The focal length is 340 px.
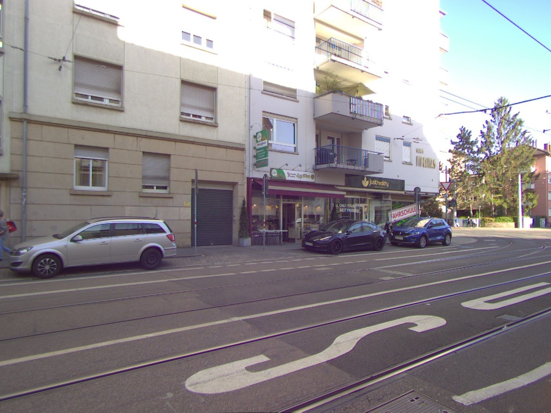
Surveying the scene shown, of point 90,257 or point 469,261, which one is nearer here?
point 90,257

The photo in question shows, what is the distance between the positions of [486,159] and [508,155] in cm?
366

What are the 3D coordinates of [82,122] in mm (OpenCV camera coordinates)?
(-7216, -3018, 12329)

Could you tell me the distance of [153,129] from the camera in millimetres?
13998

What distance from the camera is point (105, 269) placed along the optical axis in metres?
9.41

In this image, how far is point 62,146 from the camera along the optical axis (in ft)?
39.4

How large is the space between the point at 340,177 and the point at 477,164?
46.8 metres

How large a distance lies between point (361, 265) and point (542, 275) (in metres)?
4.37

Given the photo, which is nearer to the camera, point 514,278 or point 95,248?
point 514,278

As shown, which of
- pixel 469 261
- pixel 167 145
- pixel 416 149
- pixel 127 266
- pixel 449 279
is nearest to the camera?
pixel 449 279

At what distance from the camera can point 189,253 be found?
12.8 m

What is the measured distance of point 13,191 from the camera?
439 inches

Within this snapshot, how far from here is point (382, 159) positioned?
2301cm

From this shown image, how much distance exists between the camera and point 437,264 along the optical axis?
10419mm

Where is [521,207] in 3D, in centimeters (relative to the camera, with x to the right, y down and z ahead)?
(3886, 21, 5564)

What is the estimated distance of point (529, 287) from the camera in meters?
7.18

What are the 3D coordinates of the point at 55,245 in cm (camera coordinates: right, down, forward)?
(-576, 98, 858)

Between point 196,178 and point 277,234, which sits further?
point 277,234

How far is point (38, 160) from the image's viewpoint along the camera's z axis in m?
11.6

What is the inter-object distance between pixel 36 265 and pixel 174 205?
648 cm

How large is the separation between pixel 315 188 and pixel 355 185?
175 inches

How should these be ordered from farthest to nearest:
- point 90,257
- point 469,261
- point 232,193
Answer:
point 232,193 > point 469,261 > point 90,257

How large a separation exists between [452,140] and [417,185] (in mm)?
42448
